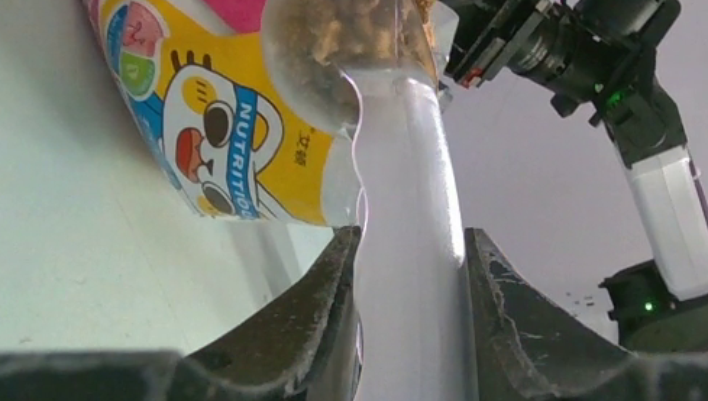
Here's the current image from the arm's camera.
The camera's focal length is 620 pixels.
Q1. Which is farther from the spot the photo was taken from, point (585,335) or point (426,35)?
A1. Point (426,35).

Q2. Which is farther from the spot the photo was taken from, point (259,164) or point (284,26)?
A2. Point (259,164).

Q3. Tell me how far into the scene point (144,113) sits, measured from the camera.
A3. 15.5 in.

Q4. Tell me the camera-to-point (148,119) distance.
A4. 15.4 in.

